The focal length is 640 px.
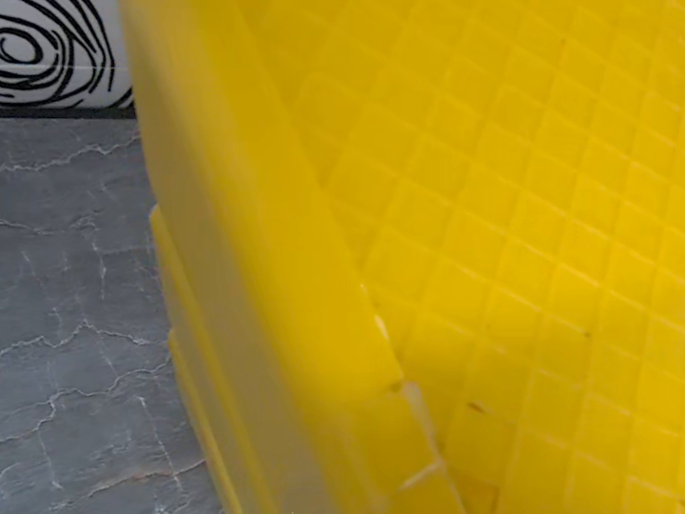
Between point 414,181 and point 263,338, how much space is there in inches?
1.36

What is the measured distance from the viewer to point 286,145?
103 mm

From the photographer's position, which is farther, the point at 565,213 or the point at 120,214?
the point at 120,214

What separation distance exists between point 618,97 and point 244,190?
3.09 inches

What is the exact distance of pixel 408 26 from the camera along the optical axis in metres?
0.122

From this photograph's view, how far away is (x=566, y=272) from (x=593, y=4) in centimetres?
6.5

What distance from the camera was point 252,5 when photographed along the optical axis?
11.7 cm

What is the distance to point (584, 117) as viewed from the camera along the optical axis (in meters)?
0.122

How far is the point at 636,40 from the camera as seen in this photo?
0.135 m

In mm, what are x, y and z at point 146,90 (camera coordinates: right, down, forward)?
(-31, -26, 124)

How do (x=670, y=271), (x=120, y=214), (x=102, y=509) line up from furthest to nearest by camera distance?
(x=120, y=214)
(x=102, y=509)
(x=670, y=271)

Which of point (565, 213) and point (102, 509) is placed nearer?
point (565, 213)

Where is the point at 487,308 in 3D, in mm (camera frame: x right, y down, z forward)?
(23, 8, 99)

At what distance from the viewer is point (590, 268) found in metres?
0.106

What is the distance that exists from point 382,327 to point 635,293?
0.158 feet

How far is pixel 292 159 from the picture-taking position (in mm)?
102

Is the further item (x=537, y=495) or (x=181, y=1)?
(x=181, y=1)

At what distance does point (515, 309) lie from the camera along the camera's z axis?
10.0 cm

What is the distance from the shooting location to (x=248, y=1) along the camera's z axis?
0.117 metres

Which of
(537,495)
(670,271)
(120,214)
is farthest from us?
(120,214)

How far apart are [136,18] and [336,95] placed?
3.3 cm

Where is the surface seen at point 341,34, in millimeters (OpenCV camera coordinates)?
(1, -35, 118)

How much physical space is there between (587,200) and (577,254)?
0.012 meters
